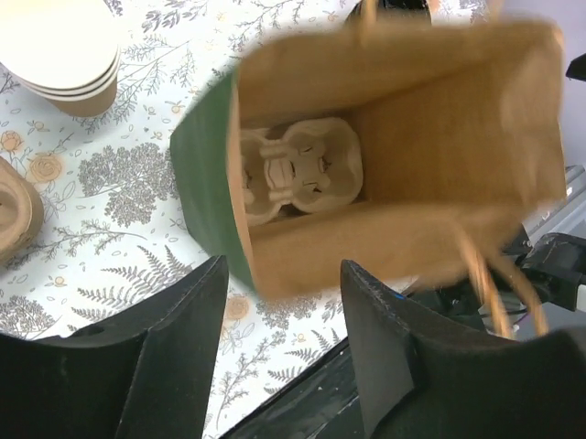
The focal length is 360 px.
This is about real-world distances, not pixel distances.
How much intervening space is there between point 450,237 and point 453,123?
0.11m

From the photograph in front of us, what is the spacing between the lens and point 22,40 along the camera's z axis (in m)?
0.26

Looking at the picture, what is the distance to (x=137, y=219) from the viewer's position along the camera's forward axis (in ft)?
1.27

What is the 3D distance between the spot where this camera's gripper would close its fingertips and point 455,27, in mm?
196

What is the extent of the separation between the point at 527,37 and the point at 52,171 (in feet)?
1.38

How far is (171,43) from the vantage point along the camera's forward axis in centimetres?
40.9

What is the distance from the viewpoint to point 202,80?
0.42 metres

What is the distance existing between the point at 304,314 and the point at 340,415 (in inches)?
5.58

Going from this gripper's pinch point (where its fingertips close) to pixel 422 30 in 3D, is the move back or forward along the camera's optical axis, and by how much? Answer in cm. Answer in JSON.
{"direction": "forward", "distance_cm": 7.8}

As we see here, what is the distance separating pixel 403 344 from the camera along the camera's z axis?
7.0 centimetres

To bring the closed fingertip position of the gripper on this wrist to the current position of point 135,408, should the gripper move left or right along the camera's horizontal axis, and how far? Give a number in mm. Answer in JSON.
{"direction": "left", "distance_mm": 26}

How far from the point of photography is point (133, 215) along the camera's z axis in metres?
0.39

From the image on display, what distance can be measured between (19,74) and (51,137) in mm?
117

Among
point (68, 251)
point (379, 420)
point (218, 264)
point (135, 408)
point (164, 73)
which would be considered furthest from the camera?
point (164, 73)

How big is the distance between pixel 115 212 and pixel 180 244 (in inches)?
2.98

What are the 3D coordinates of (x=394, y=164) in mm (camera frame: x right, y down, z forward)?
(113, -61, 374)

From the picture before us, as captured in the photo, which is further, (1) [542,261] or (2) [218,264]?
(1) [542,261]

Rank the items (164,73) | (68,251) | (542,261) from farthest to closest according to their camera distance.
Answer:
(542,261)
(164,73)
(68,251)

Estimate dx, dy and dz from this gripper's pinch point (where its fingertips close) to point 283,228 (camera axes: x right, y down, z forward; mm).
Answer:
(-1, -13, 218)

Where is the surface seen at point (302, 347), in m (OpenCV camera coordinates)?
(0.021, 0.156, 0.446)

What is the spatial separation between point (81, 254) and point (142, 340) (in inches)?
13.94

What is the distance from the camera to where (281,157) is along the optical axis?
0.40 meters

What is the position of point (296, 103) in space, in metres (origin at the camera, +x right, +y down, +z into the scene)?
(0.010, -0.113, 0.340)

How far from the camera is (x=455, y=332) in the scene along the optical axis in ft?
0.24

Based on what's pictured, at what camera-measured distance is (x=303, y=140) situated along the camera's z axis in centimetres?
41.3

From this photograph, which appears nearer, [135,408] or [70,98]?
[135,408]

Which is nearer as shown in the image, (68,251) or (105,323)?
(105,323)
